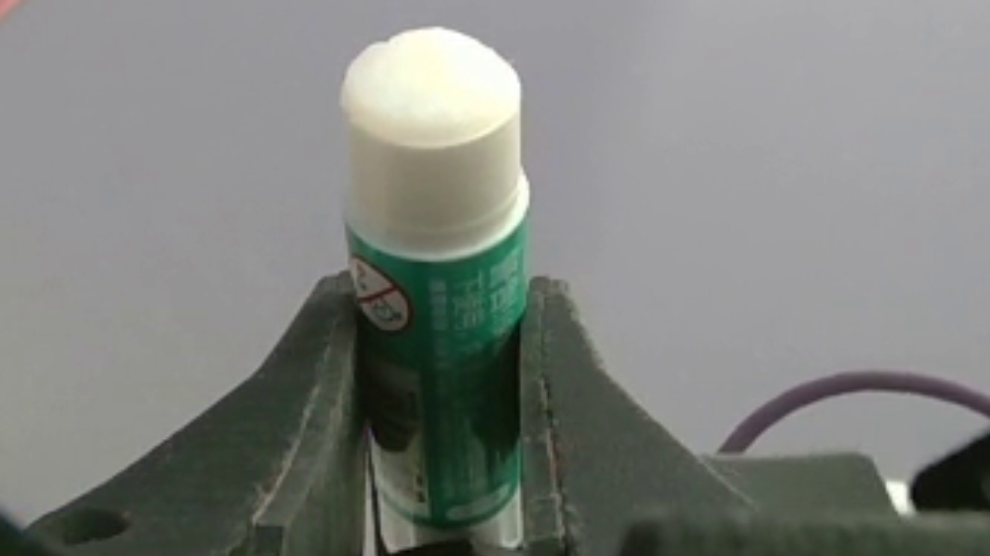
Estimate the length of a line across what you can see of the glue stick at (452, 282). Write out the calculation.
Actual span ~ 1.9 cm
Endpoints: (354, 285), (523, 281)
Span in the image = sqrt((523 - 354)**2 + (285 - 281)**2) = 169 px
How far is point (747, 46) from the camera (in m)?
0.85
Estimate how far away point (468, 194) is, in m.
0.12
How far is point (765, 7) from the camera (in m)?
0.85
